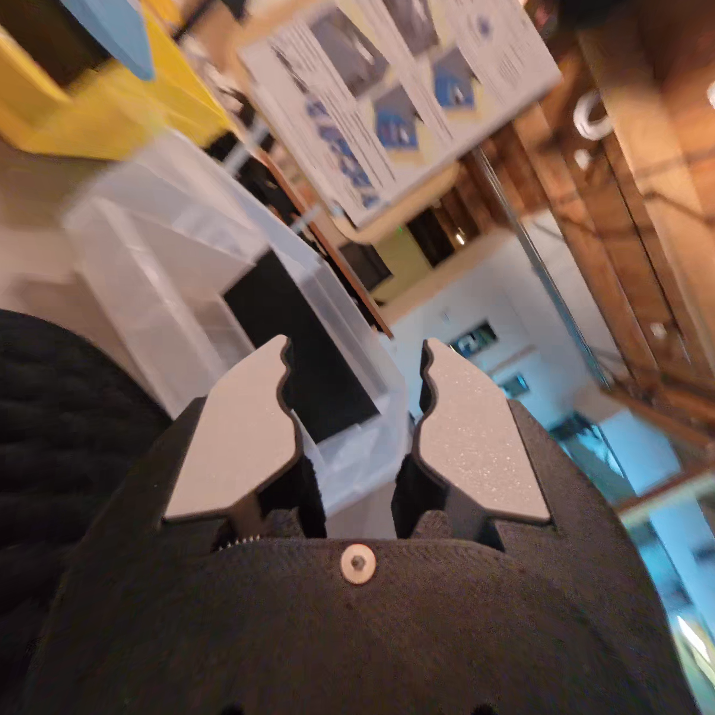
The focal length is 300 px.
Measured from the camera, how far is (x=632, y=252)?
11.448 ft

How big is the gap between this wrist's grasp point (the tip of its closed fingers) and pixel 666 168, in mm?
3711

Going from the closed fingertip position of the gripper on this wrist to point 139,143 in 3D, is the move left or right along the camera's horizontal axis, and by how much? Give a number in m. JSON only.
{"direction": "left", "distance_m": 0.206}

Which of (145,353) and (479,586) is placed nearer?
(479,586)

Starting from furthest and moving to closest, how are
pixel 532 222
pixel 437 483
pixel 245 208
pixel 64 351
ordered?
1. pixel 532 222
2. pixel 245 208
3. pixel 64 351
4. pixel 437 483

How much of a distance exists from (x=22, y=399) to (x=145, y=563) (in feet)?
0.317

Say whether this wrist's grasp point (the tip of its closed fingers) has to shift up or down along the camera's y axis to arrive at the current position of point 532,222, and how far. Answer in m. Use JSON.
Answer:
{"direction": "up", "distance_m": 1.988}

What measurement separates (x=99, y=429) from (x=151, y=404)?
0.096 ft

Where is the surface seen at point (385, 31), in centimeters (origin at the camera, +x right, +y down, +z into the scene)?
(4.3, -49.5, 45.5)

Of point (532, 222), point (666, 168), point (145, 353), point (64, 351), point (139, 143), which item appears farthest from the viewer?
point (532, 222)

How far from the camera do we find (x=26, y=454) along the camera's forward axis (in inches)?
3.80

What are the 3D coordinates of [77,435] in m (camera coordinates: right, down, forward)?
(-0.105, 0.029, 0.112)

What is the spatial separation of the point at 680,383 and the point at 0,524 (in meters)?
6.036

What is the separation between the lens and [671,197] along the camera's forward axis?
2548 mm

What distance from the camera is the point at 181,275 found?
0.242 meters

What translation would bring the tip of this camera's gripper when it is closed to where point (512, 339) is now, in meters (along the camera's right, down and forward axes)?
(2.539, -0.287, 4.765)

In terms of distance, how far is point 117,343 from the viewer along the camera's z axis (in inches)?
6.87

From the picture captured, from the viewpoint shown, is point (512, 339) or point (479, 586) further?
point (512, 339)

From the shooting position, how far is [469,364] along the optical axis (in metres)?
0.108

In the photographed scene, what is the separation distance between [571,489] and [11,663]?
0.455 feet

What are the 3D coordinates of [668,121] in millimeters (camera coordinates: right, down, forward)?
(2462, -1872, 2376)

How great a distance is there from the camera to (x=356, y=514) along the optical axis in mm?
295

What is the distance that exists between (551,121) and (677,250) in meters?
1.964

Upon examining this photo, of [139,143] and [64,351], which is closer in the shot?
[64,351]

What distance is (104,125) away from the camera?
224mm

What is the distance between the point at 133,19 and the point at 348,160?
0.404m

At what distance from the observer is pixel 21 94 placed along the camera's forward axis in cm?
17.5
